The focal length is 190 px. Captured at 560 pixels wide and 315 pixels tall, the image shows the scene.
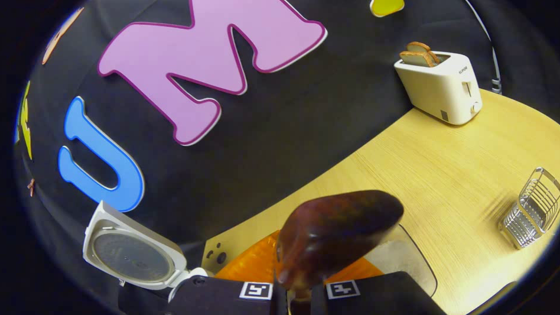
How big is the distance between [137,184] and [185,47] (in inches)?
14.29

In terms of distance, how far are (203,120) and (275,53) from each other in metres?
0.187

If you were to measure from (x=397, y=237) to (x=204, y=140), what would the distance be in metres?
0.419

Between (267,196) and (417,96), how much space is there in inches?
21.00

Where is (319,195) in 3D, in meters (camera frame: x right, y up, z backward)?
(0.107, -0.117, -0.494)

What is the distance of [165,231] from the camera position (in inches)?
20.51

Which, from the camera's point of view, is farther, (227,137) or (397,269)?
(227,137)

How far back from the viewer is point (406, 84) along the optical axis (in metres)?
0.394

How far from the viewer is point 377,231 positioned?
0.166ft

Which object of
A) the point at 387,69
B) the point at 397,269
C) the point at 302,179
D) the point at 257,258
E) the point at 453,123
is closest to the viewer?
the point at 257,258

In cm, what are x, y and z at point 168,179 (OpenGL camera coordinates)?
(-26.6, -6.2, -39.1)

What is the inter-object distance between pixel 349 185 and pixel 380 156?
4.77 inches

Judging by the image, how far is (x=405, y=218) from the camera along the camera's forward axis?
28.1cm

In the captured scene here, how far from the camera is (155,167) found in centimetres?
35.9

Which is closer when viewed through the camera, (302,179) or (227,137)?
(227,137)

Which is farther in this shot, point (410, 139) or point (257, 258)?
point (410, 139)

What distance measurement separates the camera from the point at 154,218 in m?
0.470

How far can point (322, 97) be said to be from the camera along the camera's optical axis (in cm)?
37.4

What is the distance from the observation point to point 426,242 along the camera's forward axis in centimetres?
21.5

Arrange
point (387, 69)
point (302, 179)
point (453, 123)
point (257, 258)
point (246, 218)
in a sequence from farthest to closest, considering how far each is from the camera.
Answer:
point (246, 218) > point (302, 179) > point (387, 69) > point (453, 123) > point (257, 258)

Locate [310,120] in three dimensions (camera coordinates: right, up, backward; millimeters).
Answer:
(66, 91, -404)

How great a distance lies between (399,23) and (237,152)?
54.2 cm

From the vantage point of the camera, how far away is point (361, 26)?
0.917 ft
